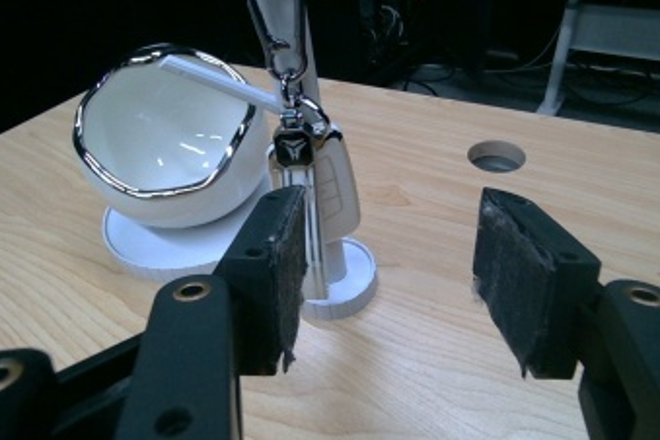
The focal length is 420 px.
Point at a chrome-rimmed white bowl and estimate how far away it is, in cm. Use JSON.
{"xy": [170, 137], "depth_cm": 34.8}
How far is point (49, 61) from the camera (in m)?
0.971
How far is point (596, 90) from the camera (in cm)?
173.8
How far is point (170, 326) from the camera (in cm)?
6.2
